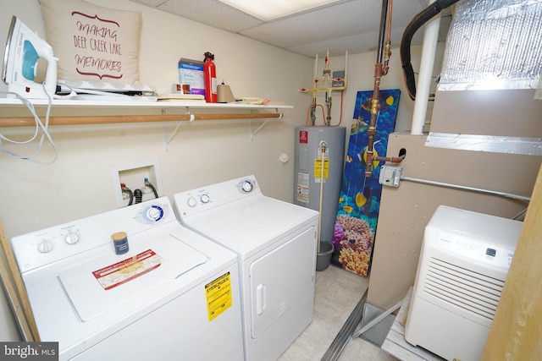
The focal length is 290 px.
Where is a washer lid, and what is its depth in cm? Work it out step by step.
Location: (127, 276)
Edges: (66, 296), (200, 252)
Span in the image = √((200 − 66)² + (296 − 252)²) = 141 px
Physical span ≈ 57.6 cm
Depth = focal length × physical span / span in the image = 290 × 57.6 / 141 = 118.5 cm
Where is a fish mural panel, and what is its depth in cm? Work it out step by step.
Location: (360, 185)
Edges: (348, 270), (380, 90)
Span in the image = √((380 − 348)² + (270 − 90)²) = 183 px
Physical span ≈ 151.5 cm
Depth = focal length × physical span / span in the image = 290 × 151.5 / 183 = 240.1 cm
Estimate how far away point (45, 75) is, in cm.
108.8
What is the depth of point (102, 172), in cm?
146.4
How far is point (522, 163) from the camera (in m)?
1.300
